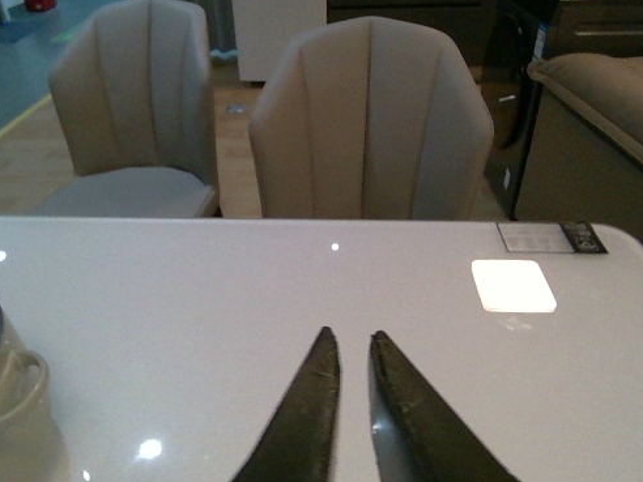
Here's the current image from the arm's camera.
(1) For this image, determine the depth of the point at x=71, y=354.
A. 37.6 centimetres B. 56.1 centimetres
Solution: B
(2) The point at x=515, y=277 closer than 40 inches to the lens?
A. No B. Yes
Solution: B
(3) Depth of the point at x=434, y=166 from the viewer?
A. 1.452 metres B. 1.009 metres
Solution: B
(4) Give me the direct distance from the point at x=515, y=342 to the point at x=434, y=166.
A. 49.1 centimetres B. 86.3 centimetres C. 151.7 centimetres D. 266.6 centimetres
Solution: A
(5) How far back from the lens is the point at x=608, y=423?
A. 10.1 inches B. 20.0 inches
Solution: B
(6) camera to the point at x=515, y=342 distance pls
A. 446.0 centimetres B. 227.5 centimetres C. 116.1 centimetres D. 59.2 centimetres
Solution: D
